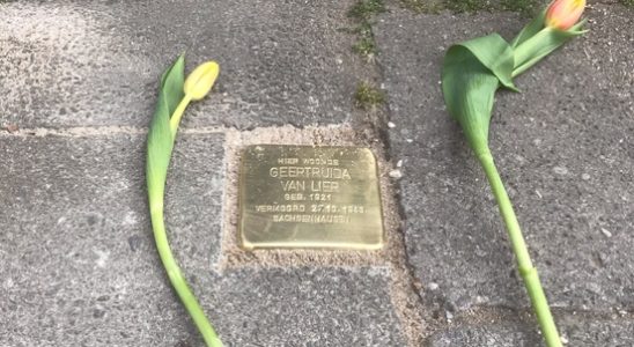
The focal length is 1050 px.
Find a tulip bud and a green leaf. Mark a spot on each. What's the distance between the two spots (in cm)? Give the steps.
Tulip bud: at (201, 80), depth ≈ 78.8 cm
Green leaf: at (163, 131), depth ≈ 73.5 cm
Difference in the image plane ≈ 4.5 cm
Depth difference = 78.8 − 73.5 = 5.3 cm
Total distance = √(difference in the image plane² + depth difference²) = √(4.5² + 5.3²) = 7.0 cm
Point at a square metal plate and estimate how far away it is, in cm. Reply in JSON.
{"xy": [309, 198], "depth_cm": 74.4}
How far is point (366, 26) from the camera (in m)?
0.887
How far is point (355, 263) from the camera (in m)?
0.730
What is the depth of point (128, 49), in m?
0.845
